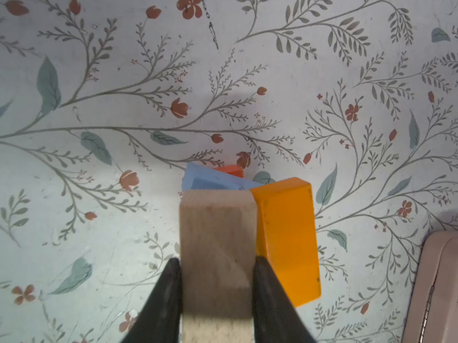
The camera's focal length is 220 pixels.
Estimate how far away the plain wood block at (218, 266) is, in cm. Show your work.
Physical size ≈ 2.7 cm
Edge pixels: (181, 266), (253, 266)
Size in the image = 253 − 181 = 72 px
Distance from the camera = focal length × physical size ÷ size in the image = 220 × 2.7 ÷ 72 = 8.2 cm
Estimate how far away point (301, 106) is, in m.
0.165
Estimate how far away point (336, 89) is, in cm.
17.1
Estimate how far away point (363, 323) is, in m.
0.208
